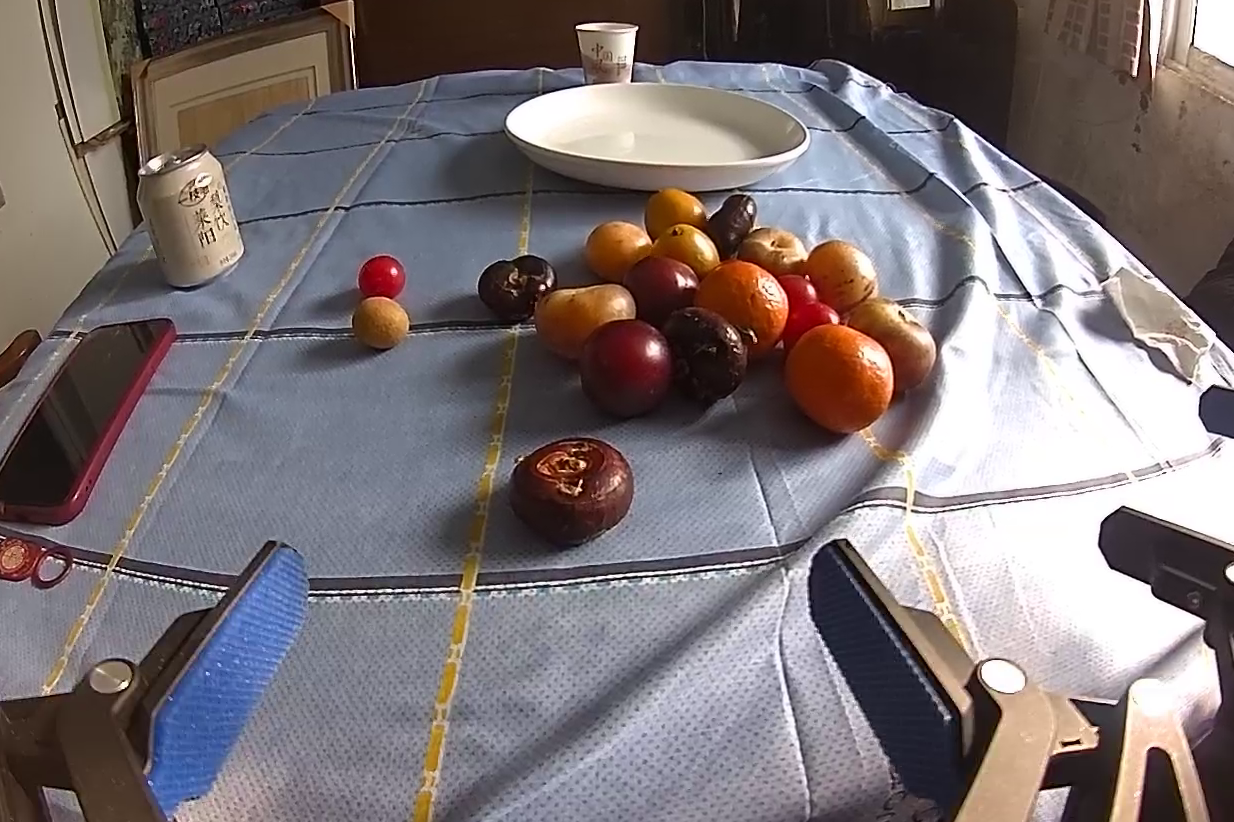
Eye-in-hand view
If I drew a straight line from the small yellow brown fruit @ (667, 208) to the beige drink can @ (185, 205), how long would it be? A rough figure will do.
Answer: About 12 inches
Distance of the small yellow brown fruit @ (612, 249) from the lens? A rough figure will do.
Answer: About 13 inches
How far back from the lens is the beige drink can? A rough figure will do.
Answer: About 13 inches
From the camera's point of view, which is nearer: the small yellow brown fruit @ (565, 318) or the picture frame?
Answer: The small yellow brown fruit
